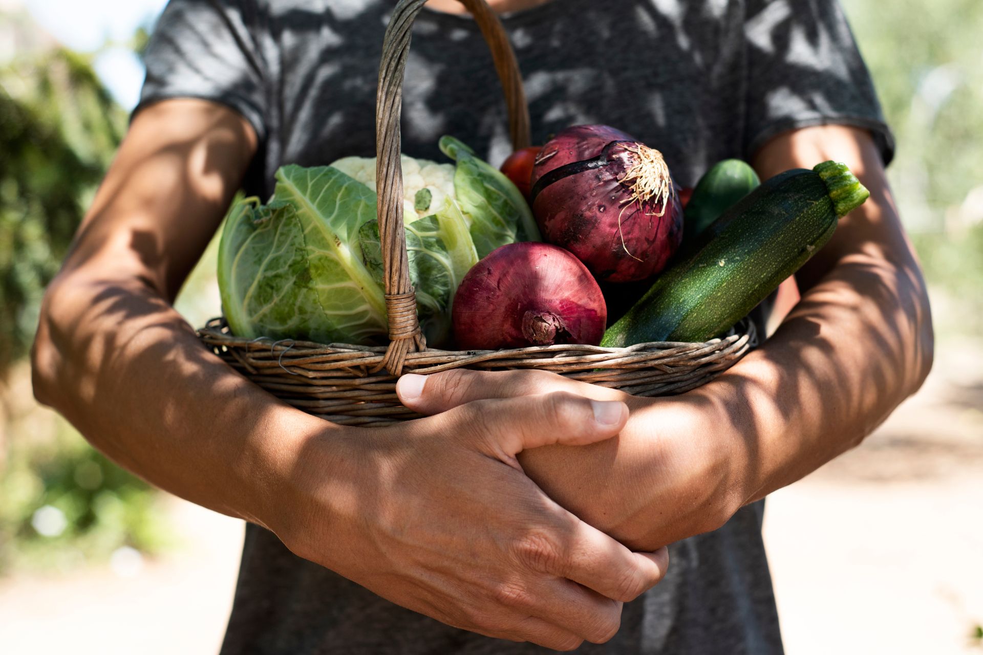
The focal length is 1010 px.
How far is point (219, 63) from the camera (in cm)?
73.4
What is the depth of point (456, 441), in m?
0.52
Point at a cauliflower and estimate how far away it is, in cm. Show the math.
Pixel: (415, 181)
Opposite edges: (332, 163), (453, 194)
Size in the image = sqrt((453 - 332)^2 + (194 - 163)^2) = 125 px
Actual size: about 7.7 cm
Depth = focal length * actual size / size in the image = 1010 * 7.7 / 125 = 62.2 cm
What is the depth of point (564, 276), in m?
0.55
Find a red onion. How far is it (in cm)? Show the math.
Pixel: (607, 201)
Opposite edges: (553, 138), (663, 266)
Size in the image = sqrt((663 - 553)^2 + (266 - 138)^2) = 169 px
Actual size: about 9.6 cm
Depth = focal length * actual size / size in the image = 1010 * 9.6 / 169 = 57.4 cm
